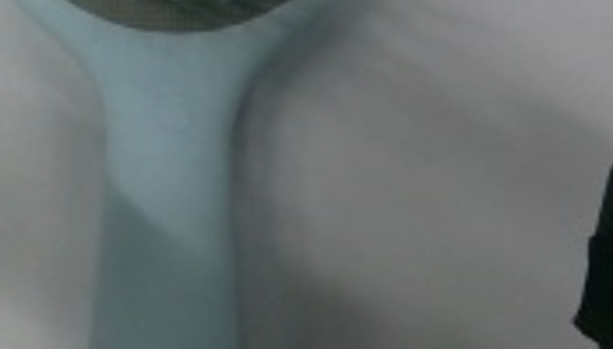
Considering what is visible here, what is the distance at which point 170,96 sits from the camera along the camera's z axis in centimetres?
12.2

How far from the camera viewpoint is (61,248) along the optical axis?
13.4 centimetres

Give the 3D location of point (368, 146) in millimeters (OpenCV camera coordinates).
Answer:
(11, -5, 146)

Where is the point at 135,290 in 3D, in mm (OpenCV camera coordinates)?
(-28, 19, 121)

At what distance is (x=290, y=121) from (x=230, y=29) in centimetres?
2.6

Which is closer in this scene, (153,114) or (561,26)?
(153,114)

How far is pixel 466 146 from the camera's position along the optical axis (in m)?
0.150

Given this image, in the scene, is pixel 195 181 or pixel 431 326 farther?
pixel 431 326

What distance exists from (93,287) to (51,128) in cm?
3.0

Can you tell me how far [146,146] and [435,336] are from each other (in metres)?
0.064

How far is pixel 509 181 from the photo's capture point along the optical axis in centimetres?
15.1

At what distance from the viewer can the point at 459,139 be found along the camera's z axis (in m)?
0.150

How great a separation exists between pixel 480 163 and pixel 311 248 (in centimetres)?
3.6

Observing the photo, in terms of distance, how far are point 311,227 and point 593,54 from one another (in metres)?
0.064

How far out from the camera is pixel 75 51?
0.121 m

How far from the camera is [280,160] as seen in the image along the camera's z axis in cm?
14.3

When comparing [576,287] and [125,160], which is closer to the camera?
[125,160]

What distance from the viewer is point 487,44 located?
0.499ft

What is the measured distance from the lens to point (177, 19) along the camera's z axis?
12.1 cm

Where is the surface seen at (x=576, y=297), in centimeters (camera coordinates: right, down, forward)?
(4.9, 2.3, 15.1)

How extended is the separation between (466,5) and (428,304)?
0.057m
